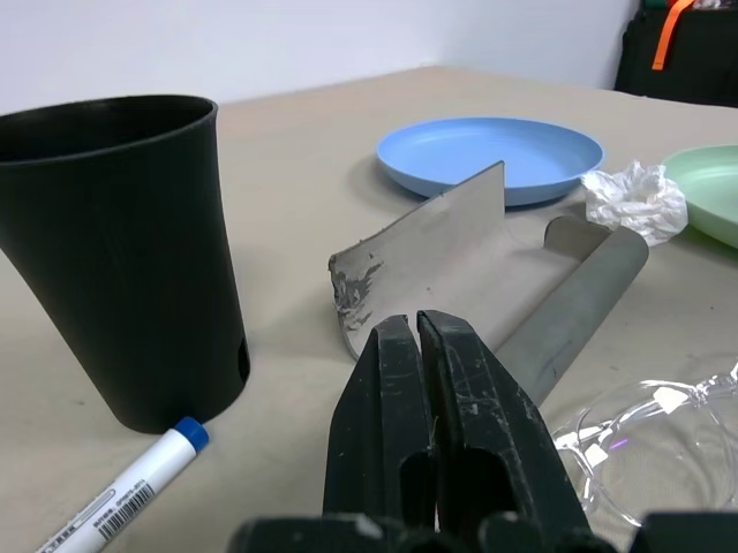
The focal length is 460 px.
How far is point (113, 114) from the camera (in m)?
0.16
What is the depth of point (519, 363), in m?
0.17
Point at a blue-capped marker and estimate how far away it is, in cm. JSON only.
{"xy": [128, 493], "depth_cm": 14.3}
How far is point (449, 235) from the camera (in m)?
0.24
